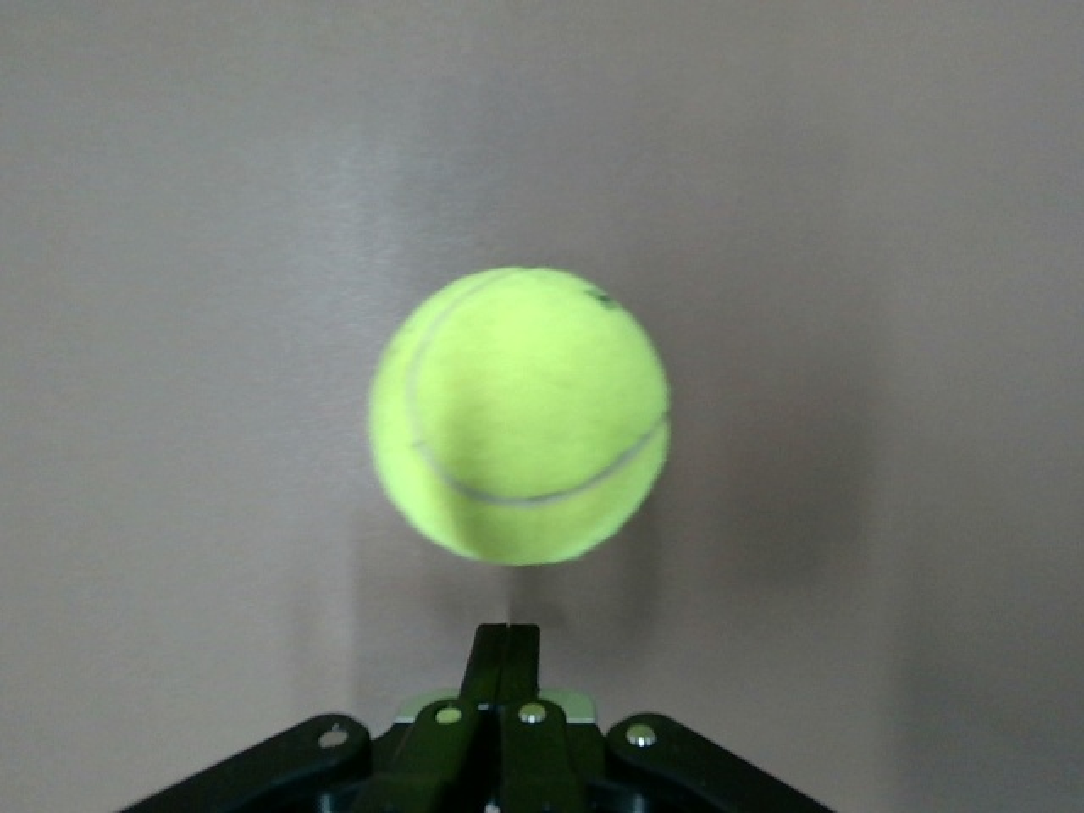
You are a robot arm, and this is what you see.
Where along the depth axis is the ball, counting from the camera? Reply in plain English.

12.3 centimeters or so.

would the ball be more than 10 centimeters across

No

